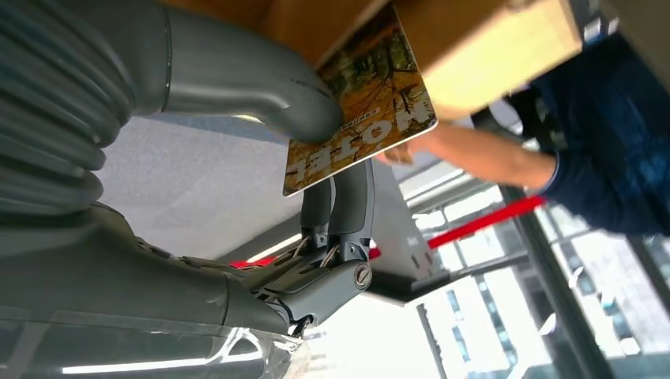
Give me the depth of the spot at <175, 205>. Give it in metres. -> 2.584 m.
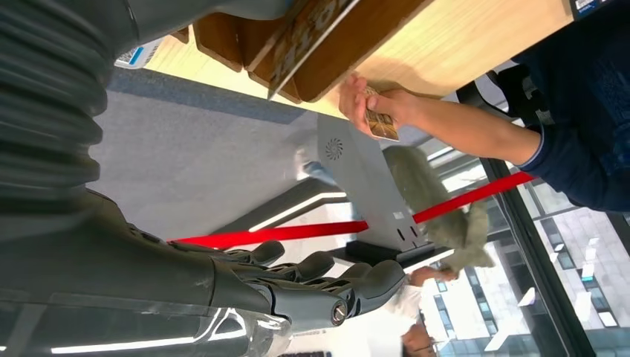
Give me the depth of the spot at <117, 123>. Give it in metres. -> 1.670 m.
